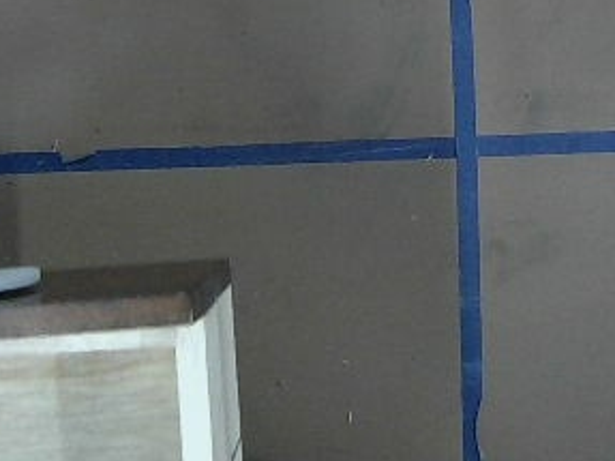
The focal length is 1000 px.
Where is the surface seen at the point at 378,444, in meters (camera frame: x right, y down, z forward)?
(0.034, 0.101, 0.485)

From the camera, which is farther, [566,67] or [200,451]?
[566,67]

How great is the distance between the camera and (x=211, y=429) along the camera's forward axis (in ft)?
1.010

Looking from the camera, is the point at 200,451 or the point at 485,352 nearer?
the point at 200,451

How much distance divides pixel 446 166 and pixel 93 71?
0.560 feet

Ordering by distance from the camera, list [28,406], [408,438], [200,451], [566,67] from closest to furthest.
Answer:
[200,451] < [28,406] < [566,67] < [408,438]

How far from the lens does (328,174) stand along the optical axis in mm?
465

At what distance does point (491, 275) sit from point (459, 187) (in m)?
0.044

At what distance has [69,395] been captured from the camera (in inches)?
14.08

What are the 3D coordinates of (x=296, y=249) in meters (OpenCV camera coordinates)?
(-0.005, 0.009, 0.472)

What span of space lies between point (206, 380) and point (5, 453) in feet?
0.324

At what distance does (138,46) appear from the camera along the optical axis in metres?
0.460

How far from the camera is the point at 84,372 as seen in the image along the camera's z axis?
0.356 metres

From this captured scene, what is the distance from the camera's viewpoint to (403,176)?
1.521 feet

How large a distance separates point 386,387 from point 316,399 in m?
0.034

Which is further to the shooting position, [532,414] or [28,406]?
[532,414]

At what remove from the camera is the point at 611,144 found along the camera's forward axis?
1.496ft

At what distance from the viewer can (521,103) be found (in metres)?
0.455

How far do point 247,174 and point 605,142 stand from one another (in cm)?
16.7

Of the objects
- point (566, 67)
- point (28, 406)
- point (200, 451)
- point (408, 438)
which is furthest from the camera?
point (408, 438)

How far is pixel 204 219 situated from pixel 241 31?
0.295 ft

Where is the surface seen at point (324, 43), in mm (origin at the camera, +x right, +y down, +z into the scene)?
(8, -86, 456)

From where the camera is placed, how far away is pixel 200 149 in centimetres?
46.7
